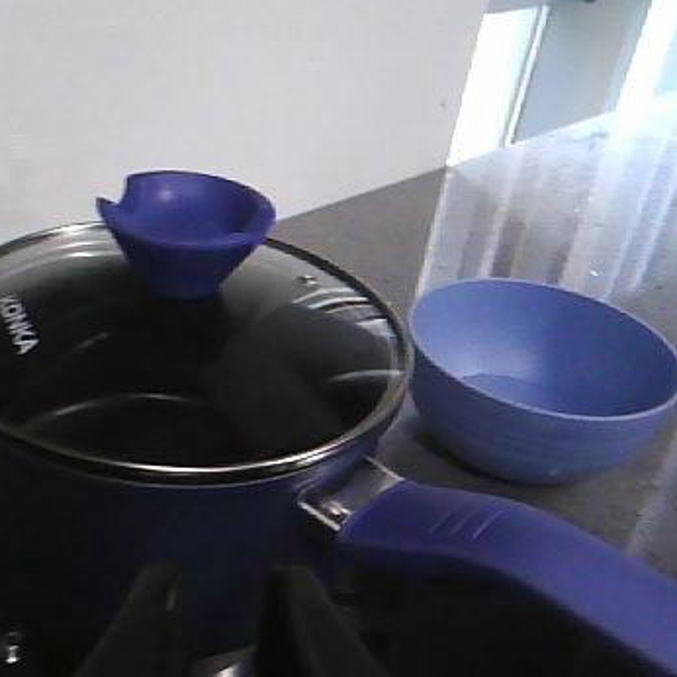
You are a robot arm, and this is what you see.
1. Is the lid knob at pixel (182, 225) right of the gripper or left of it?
left
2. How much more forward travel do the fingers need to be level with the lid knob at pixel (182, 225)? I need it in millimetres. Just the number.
222
